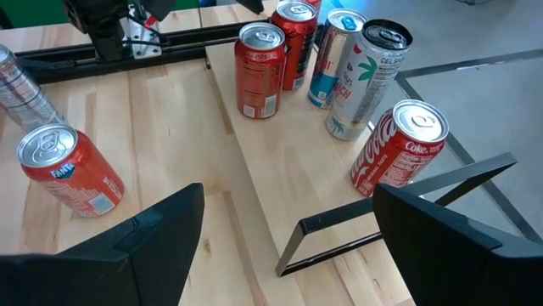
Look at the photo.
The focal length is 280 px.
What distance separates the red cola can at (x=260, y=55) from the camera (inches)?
12.6 in or so.
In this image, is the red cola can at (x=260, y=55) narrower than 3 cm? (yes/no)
no
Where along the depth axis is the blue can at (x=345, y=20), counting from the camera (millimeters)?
It's 336 mm away.
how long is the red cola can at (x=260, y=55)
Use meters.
It measures roughly 0.127 m.
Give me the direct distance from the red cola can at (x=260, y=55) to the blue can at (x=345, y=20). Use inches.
About 4.5 in, straight-line.
